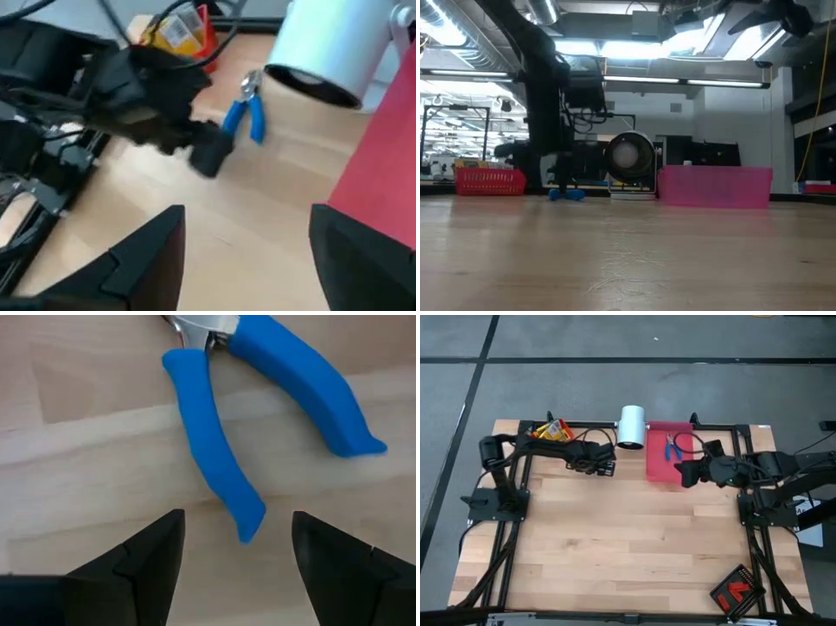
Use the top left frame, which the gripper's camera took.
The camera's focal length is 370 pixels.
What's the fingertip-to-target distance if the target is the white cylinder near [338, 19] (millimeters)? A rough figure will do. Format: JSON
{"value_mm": 278}
